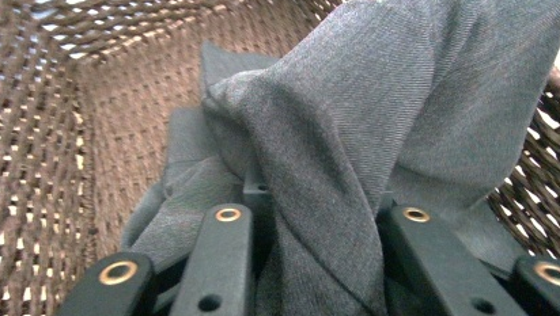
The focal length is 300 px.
**What depth does the camera see the spot at 358,204 at? Answer in a sentence.**
The camera is separated from the spot at 358,204 by 7.2 centimetres.

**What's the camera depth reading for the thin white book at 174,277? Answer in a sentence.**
I can't tell, because I don't see any thin white book.

**which is nearer, the spot at 224,286 or the dark grey twill cloth at 343,152
Answer in a sentence.**
Between the dark grey twill cloth at 343,152 and the spot at 224,286, the nearer to the camera turns out to be the spot at 224,286.

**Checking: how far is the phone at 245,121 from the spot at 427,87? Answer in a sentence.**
This photo doesn't show any phone.

